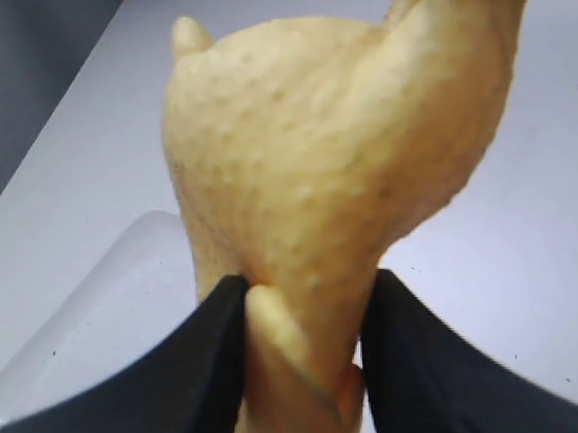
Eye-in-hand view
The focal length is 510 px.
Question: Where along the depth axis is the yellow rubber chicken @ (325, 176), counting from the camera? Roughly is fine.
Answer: 8 cm

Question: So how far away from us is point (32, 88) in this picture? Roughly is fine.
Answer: 80 cm

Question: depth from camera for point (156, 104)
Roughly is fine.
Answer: 60 cm

